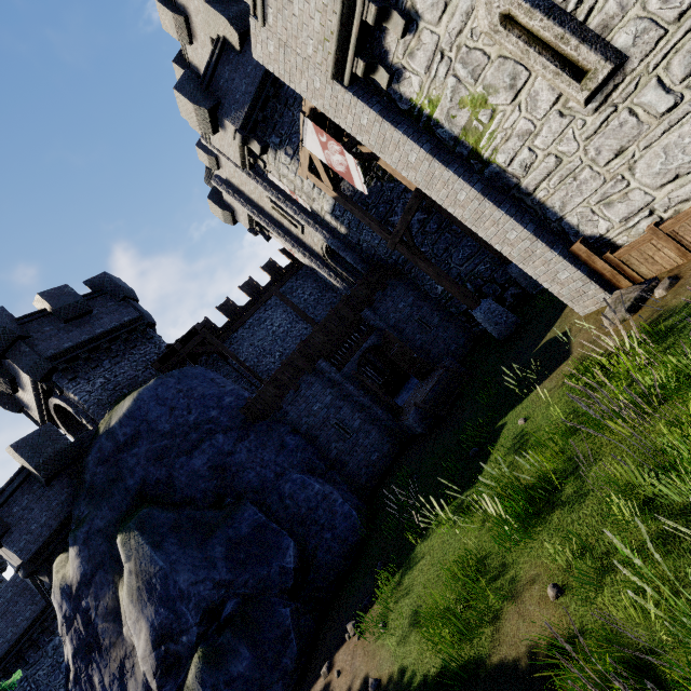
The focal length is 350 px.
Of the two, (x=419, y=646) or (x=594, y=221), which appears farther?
(x=594, y=221)

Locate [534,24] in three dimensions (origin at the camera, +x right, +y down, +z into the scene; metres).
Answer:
(3.02, -5.13, 5.52)

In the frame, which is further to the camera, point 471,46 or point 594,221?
point 594,221

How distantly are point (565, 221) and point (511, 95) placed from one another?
2.85 meters

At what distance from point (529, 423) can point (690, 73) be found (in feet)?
19.8

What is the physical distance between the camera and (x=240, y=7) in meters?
13.9

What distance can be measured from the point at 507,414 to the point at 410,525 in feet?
11.3

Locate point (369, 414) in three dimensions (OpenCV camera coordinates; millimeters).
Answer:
(986, 2783, 14023)

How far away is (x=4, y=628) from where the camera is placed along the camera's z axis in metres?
19.3

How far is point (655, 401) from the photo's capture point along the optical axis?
183 inches

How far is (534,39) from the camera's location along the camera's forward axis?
5.69 m

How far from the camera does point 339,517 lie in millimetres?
10836

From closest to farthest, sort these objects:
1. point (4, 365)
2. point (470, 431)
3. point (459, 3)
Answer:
1. point (459, 3)
2. point (470, 431)
3. point (4, 365)

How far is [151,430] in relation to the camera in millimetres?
12891

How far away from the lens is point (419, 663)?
5121mm

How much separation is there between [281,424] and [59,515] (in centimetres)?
895

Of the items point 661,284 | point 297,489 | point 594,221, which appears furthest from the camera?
point 297,489

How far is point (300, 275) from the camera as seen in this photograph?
75.6 feet

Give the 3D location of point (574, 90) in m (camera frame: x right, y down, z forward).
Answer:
(3.85, -4.28, 5.79)

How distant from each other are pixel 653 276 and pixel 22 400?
25.4m

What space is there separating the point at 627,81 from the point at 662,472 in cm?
583

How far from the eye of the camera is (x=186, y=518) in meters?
10.3

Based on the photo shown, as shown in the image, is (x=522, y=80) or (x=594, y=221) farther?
(x=594, y=221)
